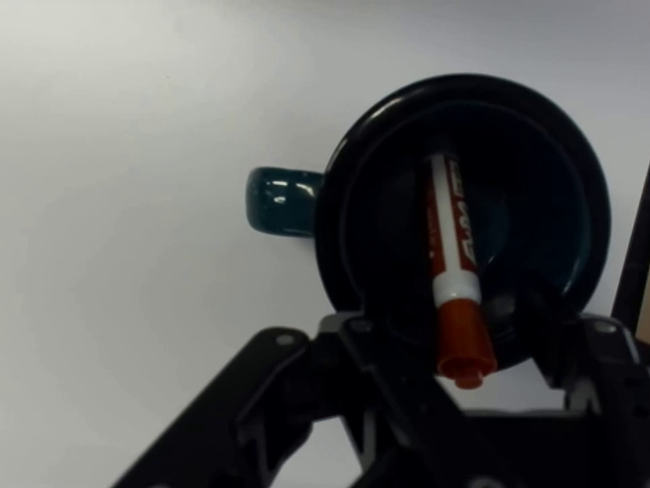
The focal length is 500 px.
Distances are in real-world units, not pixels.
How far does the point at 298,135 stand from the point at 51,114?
0.405 feet

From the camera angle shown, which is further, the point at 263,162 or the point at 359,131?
the point at 263,162

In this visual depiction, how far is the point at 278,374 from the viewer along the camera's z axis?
0.347 ft

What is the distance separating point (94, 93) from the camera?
25.8cm

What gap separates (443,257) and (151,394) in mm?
184

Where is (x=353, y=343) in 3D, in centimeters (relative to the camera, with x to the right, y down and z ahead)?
(0.7, 2.4, 11.7)

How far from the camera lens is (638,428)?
79mm

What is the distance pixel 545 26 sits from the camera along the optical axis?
242mm

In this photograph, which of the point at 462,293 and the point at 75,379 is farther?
the point at 75,379

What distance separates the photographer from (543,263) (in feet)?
0.62

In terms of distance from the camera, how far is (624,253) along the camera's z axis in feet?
0.83

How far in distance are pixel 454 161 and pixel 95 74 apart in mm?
182

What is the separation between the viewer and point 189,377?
0.27m

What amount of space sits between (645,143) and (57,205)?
305 millimetres

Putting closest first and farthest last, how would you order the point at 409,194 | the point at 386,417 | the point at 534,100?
the point at 386,417 < the point at 534,100 < the point at 409,194

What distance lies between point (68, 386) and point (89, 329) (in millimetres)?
34

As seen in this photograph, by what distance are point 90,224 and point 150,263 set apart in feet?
0.12

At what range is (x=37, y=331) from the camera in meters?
0.27

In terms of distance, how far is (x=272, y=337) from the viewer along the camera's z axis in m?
0.12

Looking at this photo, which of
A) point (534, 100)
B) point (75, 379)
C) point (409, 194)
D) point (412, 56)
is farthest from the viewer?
point (75, 379)

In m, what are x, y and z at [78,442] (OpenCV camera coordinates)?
(-0.134, 0.109, 0.281)

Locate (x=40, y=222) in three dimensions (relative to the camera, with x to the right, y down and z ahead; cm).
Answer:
(-14.6, -1.1, 26.7)
